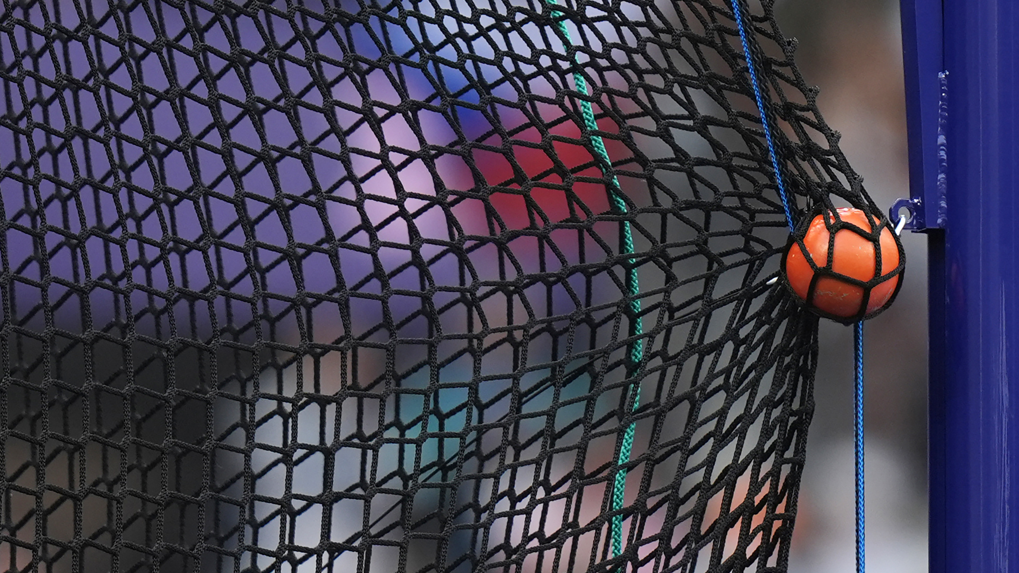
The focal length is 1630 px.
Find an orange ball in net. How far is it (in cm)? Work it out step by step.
Location: (845, 265)
Opposite edges: (786, 278), (901, 253)
Apparent span = √((901 − 786)² + (278 − 253)²) = 118 px
Actual span ≈ 11.0 cm
Depth = focal length × actual span ÷ apparent span = 1630 × 11.0 ÷ 118 = 151.9 cm
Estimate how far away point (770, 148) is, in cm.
158.9
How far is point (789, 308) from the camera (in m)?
1.576
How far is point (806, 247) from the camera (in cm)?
151.8
